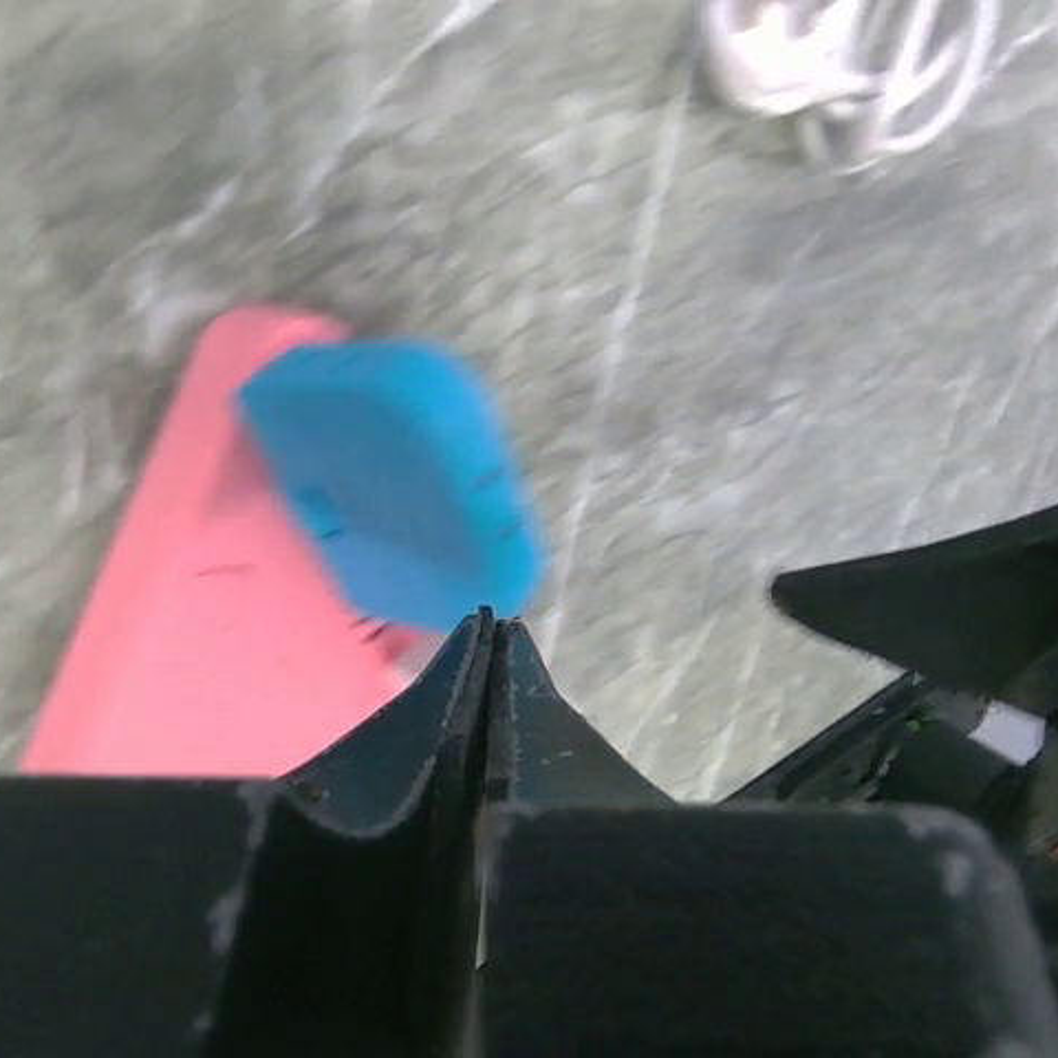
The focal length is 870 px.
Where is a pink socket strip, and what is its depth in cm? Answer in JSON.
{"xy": [221, 660], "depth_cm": 20.0}
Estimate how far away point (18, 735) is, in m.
0.216
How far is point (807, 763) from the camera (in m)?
0.461
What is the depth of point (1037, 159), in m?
0.389
